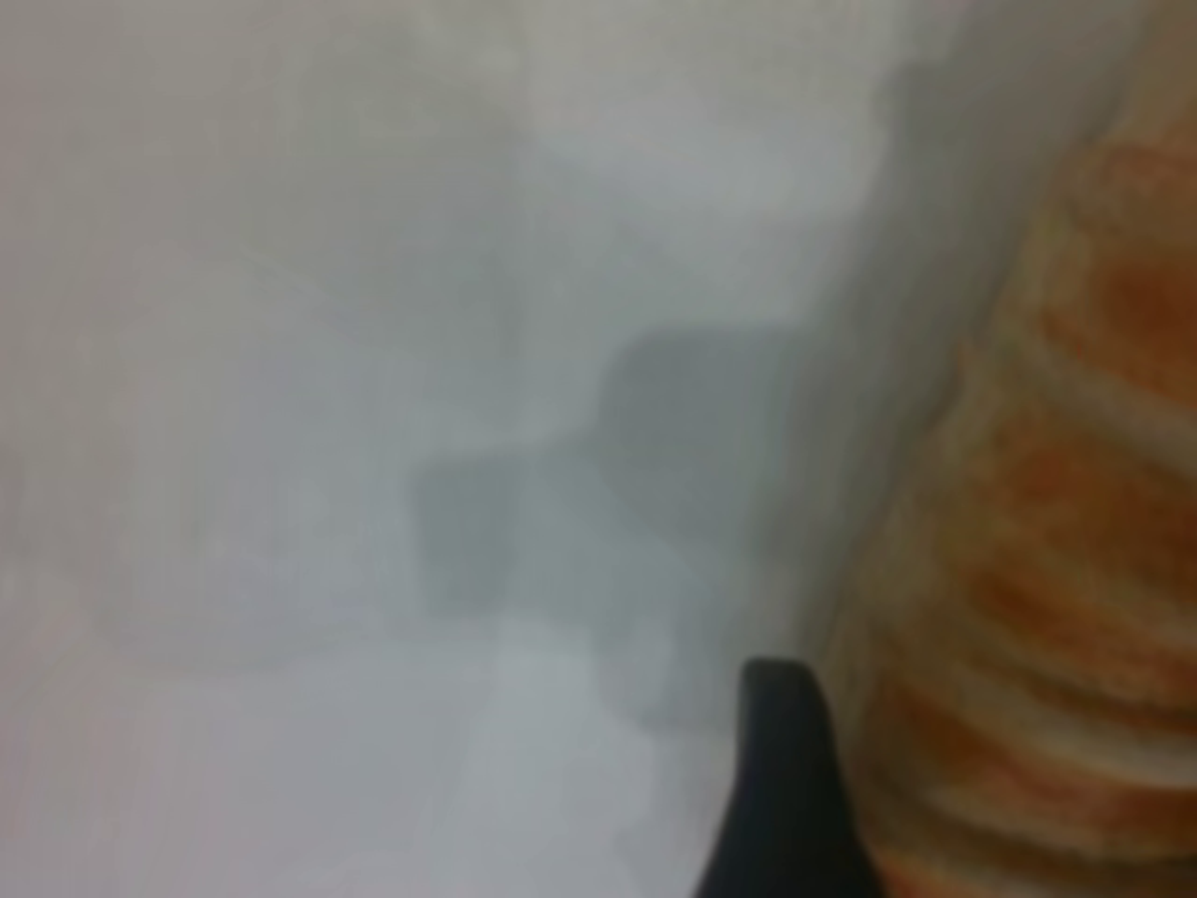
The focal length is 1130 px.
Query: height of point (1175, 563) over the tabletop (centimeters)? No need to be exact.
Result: About 4 centimeters
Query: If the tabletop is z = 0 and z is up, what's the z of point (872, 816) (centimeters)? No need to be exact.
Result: About 3 centimeters
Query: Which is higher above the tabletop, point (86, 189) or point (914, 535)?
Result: Point (914, 535)
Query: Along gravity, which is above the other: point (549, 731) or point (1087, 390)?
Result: Point (1087, 390)
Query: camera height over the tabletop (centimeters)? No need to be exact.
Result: About 13 centimeters
